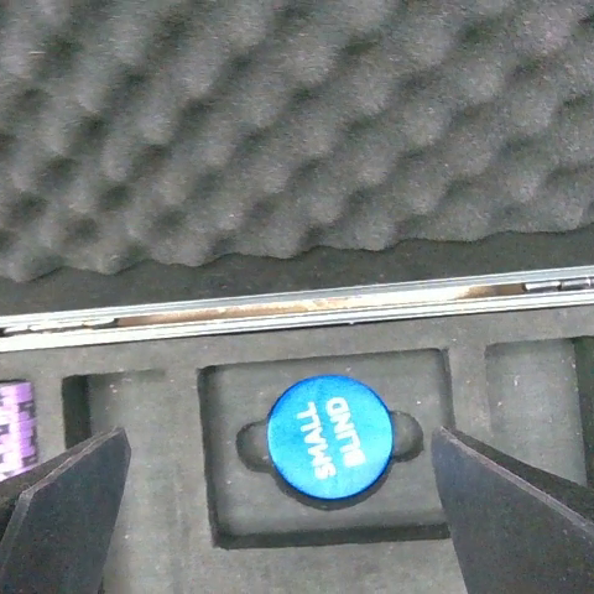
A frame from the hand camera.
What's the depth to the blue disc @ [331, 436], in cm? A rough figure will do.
21 cm
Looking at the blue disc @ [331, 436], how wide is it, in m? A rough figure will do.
0.05 m
